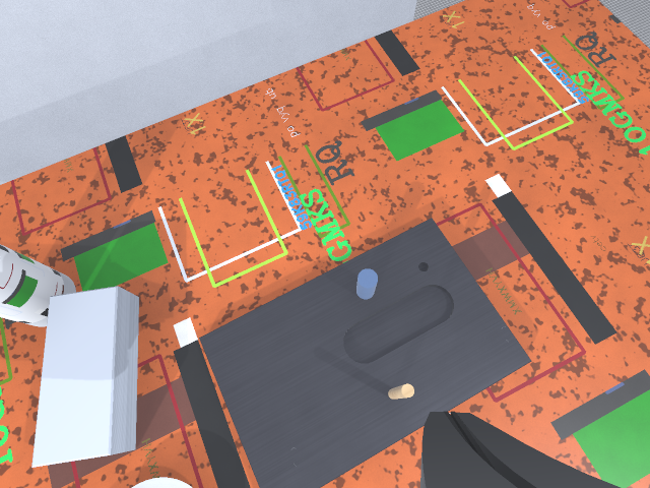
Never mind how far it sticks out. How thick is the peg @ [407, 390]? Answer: 0.7 cm.
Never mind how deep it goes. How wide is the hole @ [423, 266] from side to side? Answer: 0.7 cm.
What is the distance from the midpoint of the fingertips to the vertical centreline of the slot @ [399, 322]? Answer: 6.5 cm.
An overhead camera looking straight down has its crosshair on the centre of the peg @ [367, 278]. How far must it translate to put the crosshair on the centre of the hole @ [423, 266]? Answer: 4.7 cm.
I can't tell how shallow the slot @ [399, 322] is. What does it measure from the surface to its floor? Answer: 0.6 cm.
